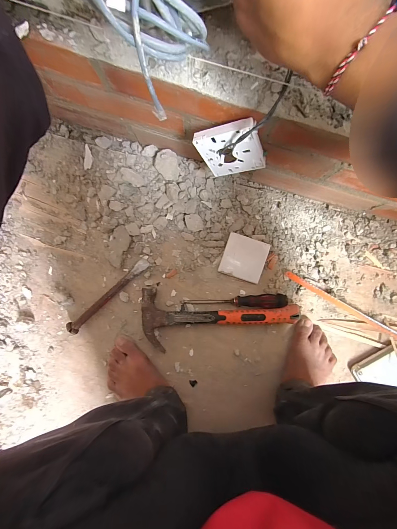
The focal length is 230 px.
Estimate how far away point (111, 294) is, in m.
0.46
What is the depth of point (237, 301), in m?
0.46
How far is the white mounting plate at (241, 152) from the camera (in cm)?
35.1
